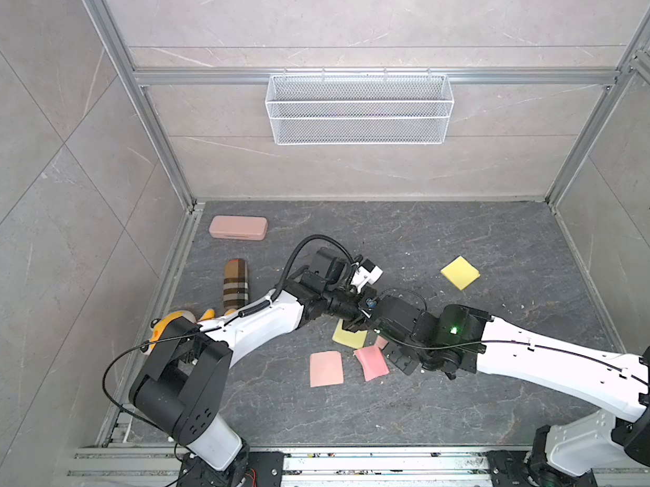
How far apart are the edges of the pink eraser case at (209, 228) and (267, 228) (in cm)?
17.8
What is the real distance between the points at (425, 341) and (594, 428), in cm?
26.4
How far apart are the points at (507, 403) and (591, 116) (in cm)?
78.1
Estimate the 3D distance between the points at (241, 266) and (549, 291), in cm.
83.7
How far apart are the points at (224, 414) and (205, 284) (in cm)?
34.9
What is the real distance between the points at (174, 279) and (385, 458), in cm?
71.8
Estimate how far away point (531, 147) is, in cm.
111.9
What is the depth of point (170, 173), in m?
1.144
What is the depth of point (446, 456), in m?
0.785
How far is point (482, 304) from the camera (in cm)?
100.8
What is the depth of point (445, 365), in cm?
51.1
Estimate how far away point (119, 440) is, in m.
0.807
